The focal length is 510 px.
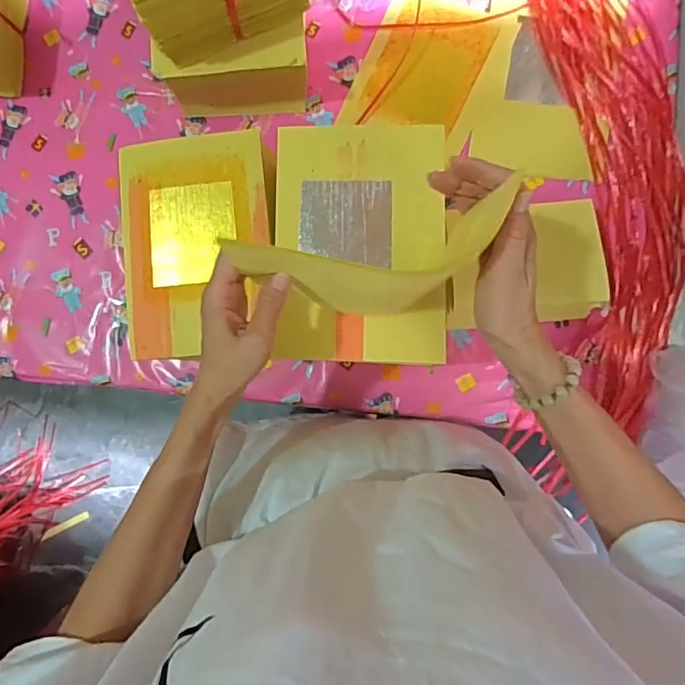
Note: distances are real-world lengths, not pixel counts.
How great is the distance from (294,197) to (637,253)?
0.41 m

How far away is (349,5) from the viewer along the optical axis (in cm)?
63.5

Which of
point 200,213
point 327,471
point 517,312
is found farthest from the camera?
point 200,213

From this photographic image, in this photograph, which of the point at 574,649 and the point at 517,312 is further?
the point at 517,312

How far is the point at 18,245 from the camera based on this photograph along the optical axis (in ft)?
2.09

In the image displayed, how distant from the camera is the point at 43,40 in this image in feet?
2.07

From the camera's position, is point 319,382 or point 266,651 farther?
point 319,382

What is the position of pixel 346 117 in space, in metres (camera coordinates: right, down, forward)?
(0.001, -0.288, 0.638)

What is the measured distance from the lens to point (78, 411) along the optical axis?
138.3 cm

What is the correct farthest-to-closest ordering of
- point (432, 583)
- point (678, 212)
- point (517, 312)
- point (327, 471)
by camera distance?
1. point (678, 212)
2. point (327, 471)
3. point (517, 312)
4. point (432, 583)

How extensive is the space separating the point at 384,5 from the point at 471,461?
559mm

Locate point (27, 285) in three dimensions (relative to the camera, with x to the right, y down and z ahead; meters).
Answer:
(-0.419, -0.077, 0.640)

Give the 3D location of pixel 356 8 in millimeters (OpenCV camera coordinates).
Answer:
(15, -429, 633)

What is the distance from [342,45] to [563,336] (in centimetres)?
45.7

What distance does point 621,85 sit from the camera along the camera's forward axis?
624 millimetres

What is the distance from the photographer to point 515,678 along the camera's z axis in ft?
0.69

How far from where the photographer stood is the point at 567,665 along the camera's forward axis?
21.8 centimetres

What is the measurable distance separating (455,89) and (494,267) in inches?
15.46

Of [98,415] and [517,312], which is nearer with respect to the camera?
[517,312]

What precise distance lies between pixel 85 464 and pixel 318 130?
125.6cm

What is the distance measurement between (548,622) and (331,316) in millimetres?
305

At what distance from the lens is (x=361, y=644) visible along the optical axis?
0.763 feet

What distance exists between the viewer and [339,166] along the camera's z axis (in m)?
0.49
